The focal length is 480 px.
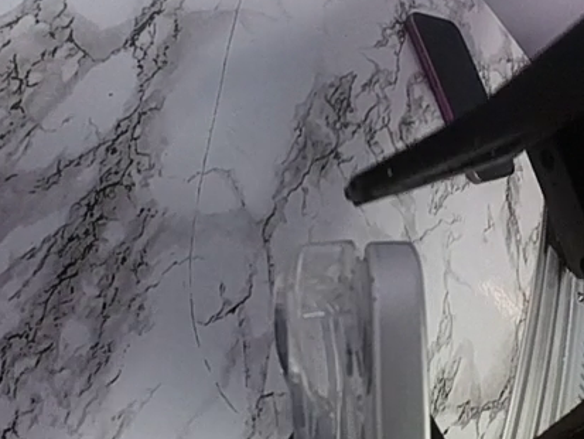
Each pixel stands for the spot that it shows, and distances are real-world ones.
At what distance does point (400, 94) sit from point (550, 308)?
21.6 cm

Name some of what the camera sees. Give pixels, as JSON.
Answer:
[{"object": "clear phone case", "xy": [318, 370]}]

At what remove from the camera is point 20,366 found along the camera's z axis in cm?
14.3

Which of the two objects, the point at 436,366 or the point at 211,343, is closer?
the point at 211,343

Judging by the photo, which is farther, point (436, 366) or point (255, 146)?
point (436, 366)

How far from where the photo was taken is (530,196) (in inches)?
15.12

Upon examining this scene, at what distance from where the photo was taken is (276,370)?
0.649ft

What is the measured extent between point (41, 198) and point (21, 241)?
1.8cm

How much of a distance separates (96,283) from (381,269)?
0.129m

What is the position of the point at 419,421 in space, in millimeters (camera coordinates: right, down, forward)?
(18, 31, 66)

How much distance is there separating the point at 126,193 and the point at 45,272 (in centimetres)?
4.6

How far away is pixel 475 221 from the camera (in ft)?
1.041

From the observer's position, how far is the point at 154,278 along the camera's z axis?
182mm

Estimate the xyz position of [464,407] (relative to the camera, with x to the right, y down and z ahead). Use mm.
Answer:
(98, 113, 255)

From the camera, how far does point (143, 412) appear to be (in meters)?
0.162

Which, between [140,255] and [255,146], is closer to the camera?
[140,255]

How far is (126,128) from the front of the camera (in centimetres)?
19.3

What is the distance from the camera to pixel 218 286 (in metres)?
0.196
